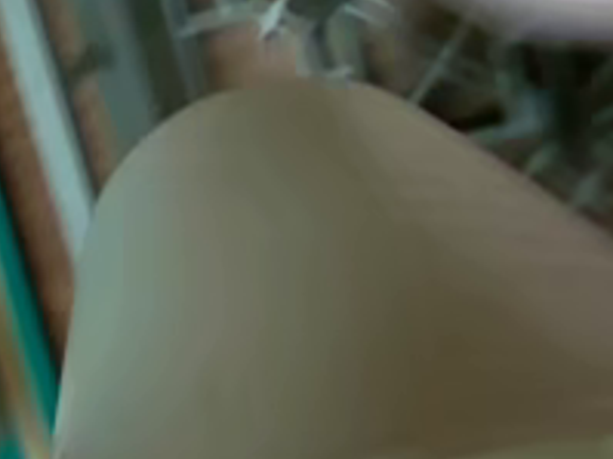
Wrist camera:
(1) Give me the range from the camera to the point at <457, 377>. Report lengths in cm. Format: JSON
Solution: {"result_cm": 7.8}
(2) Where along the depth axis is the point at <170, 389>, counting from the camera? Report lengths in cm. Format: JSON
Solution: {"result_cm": 8.7}
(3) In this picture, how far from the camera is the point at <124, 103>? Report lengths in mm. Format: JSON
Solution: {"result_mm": 291}
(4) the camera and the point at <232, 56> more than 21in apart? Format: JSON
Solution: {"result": false}
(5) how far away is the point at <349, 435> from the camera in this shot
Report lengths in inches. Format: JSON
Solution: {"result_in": 2.9}
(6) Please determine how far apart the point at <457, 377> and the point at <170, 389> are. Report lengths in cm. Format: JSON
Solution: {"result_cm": 2.4}
